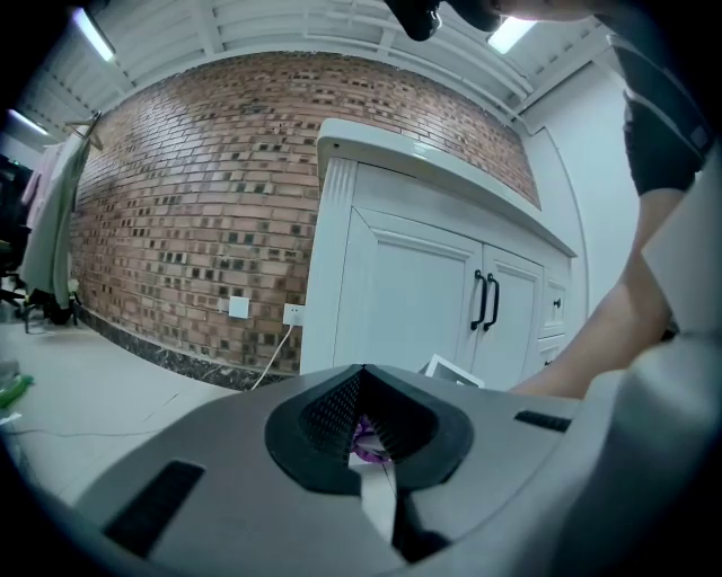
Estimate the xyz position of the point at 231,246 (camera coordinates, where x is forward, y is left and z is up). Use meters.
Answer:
(0.630, 0.565, 0.168)

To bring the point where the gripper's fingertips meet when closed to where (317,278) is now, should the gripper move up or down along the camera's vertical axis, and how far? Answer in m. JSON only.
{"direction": "up", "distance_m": 0.062}

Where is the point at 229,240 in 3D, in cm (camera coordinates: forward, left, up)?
(62.8, 57.9, 19.4)

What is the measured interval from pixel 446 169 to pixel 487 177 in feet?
0.395

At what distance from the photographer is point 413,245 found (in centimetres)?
28.5

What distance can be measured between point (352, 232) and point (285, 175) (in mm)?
680

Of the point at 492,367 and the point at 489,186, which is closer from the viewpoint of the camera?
the point at 489,186

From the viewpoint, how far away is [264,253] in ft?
2.160

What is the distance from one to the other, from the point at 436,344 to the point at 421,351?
32 millimetres

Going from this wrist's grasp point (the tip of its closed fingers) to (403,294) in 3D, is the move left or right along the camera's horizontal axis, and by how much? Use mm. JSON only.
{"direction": "right", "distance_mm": 62}

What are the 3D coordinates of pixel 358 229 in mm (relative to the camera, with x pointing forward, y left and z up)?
(263, 5, 88)

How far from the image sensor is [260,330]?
25.64 inches

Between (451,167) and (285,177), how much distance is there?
71.8cm

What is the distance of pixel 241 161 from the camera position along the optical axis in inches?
24.63

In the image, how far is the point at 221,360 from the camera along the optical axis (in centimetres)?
61.1

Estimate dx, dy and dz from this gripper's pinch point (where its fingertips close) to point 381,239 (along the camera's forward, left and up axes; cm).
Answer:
(16.2, -2.5, 12.7)

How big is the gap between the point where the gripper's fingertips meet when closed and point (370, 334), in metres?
0.158

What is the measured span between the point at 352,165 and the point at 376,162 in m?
0.042

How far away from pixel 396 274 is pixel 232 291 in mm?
705

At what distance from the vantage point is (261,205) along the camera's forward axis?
0.654 meters

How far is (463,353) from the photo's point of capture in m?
0.302

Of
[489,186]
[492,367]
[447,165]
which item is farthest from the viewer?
[492,367]

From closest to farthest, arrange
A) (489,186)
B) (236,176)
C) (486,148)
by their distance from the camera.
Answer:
(489,186)
(236,176)
(486,148)

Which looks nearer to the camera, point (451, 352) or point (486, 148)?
point (451, 352)

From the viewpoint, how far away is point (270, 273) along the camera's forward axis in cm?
66.3

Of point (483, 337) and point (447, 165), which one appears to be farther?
point (483, 337)

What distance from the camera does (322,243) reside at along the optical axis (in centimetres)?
25.0
